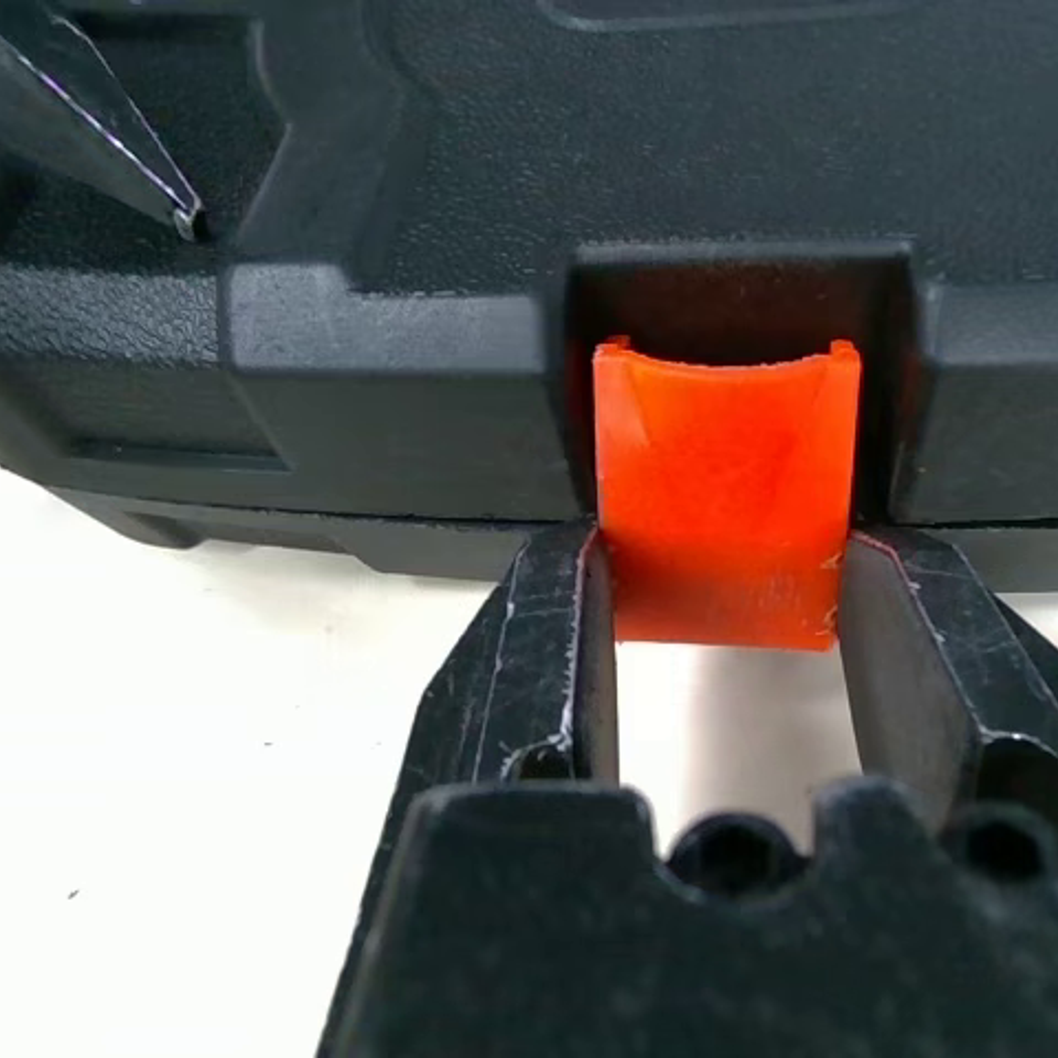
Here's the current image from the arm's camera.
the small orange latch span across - 30 millimetres.
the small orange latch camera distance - 101 millimetres.
